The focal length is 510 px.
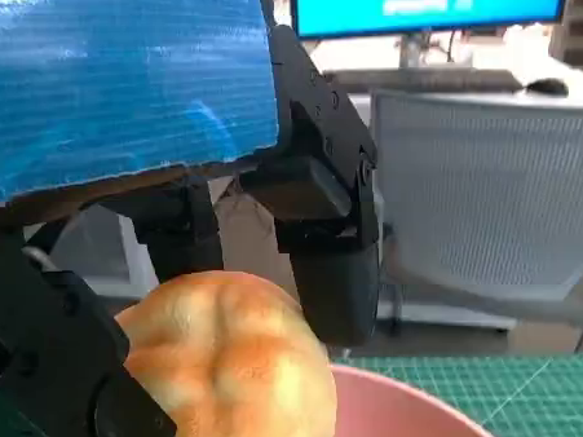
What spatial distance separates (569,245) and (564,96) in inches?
12.17

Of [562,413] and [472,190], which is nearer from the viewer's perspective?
[562,413]

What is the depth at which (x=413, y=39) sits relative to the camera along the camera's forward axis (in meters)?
1.220

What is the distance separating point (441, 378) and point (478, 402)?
3.2 centimetres

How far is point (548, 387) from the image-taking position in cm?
37.1

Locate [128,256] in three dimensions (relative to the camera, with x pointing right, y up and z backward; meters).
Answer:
(-0.544, -0.128, -1.670)

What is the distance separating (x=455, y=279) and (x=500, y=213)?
6.90 inches

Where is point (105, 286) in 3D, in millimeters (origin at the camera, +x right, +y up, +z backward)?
(-657, -240, -1754)

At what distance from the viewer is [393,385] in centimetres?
23.8

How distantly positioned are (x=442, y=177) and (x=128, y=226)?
1080 mm

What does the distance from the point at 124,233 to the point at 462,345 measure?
3.693 feet

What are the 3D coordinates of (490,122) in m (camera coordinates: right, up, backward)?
(0.320, 0.154, -0.835)

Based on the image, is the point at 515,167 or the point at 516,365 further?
the point at 515,167

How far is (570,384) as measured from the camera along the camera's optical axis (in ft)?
1.224

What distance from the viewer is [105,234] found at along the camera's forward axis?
5.518 feet

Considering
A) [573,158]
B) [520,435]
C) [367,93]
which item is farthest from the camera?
[367,93]

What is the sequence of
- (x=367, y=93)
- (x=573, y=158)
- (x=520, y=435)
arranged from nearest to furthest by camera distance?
(x=520, y=435)
(x=573, y=158)
(x=367, y=93)

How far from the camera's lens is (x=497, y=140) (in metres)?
0.847

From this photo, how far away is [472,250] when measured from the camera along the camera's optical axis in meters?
0.978

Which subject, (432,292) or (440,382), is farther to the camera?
(432,292)

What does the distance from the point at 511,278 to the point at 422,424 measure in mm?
841

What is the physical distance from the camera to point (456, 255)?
996 millimetres

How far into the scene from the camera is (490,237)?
37.39 inches
